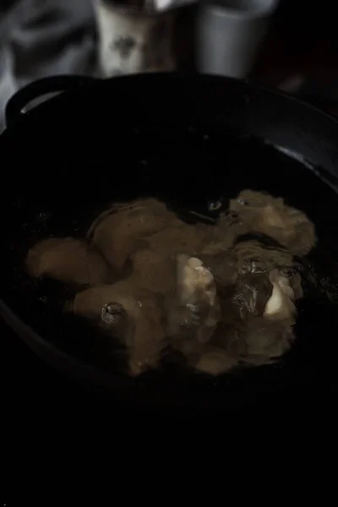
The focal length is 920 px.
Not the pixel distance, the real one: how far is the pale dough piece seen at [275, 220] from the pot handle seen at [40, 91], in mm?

233

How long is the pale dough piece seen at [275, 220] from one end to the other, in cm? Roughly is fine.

8

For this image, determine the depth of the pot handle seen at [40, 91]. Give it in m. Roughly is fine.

0.80

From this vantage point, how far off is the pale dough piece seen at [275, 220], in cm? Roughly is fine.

77

